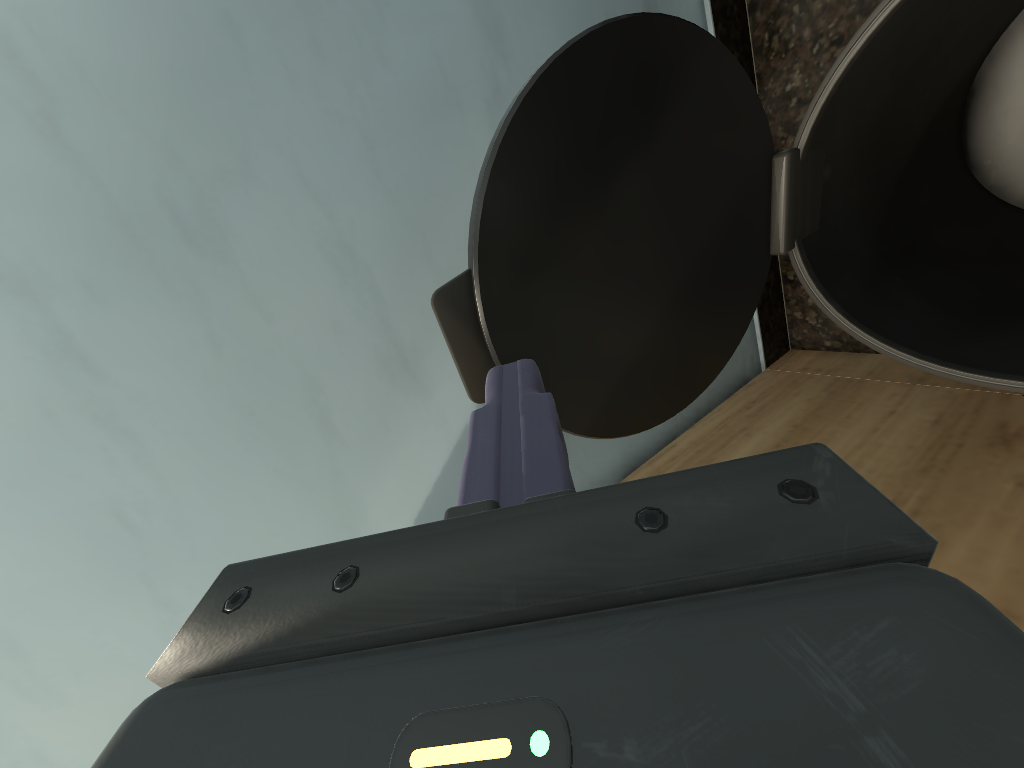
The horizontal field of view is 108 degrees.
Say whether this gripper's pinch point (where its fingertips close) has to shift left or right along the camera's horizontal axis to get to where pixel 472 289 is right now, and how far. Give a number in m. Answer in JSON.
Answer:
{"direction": "left", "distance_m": 0.023}

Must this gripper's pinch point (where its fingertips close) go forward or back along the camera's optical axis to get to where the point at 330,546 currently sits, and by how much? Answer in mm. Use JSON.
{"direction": "back", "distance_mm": 83}

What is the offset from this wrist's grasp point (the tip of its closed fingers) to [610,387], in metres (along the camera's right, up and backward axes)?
(0.066, -0.003, -0.104)

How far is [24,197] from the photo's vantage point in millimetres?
245

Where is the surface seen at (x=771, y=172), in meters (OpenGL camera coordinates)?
(0.183, 0.149, -0.264)

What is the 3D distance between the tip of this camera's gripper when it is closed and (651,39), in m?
0.20

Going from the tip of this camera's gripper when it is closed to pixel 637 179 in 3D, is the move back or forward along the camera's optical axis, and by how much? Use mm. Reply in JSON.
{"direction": "forward", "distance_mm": 64}

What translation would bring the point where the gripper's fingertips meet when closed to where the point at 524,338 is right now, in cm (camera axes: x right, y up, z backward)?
(0.5, 2.6, -6.2)

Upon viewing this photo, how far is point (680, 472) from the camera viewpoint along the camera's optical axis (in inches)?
2.45

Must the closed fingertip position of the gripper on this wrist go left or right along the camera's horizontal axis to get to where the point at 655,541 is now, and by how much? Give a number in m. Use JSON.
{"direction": "right", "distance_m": 0.018}

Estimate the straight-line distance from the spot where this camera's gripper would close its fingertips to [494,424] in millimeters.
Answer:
43

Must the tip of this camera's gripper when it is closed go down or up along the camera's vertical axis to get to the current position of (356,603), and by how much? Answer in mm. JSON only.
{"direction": "down", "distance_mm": 34}

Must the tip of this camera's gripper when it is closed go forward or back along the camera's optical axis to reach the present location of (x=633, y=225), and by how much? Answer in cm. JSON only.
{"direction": "forward", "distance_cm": 7.2}

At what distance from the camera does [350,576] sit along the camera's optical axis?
0.204 feet

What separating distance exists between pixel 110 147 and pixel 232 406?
0.20m

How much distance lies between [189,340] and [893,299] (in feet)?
1.82

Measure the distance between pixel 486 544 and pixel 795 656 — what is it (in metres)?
0.04

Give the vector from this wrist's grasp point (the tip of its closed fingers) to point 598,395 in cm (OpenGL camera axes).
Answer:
(5.7, -0.8, -10.1)

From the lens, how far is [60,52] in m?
0.24

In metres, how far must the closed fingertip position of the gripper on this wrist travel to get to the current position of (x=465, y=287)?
0.07
